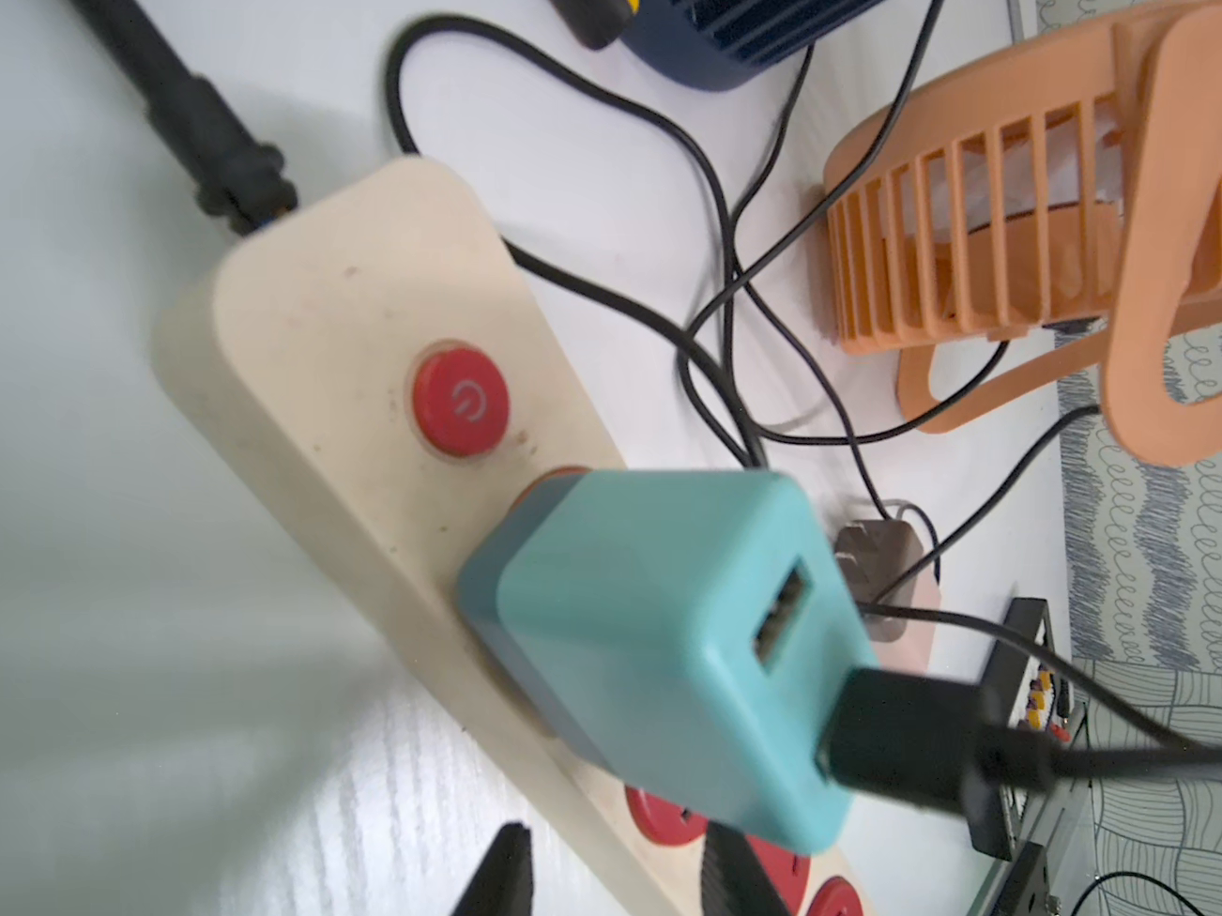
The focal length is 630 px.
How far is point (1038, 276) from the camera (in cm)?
18.0
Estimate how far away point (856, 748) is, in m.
0.068
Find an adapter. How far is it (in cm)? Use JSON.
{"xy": [652, 596], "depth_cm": 6.4}
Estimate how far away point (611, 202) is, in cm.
15.8
